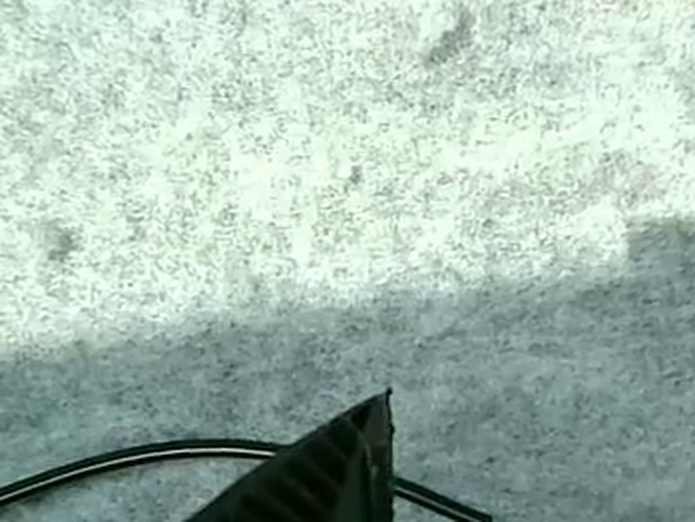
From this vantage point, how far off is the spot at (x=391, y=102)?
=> I'd estimate 0.166 meters.
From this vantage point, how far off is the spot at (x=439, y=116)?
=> I'd estimate 0.166 meters.
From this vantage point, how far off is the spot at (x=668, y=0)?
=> I'd estimate 0.154 meters.
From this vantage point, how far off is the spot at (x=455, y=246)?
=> I'd estimate 0.173 meters.
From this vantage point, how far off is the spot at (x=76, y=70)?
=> I'd estimate 0.173 meters.
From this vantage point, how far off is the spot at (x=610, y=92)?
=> I'd estimate 0.160 meters.
